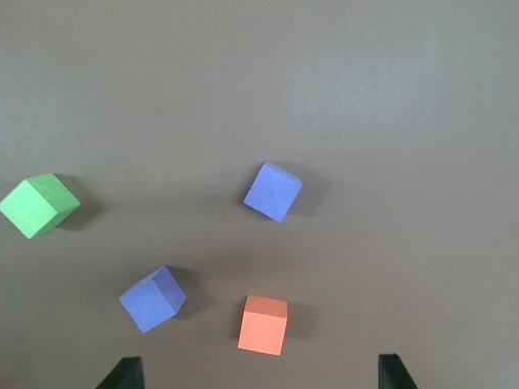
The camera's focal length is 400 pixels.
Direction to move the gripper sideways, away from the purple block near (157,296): right.
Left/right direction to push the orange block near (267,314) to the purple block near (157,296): left.
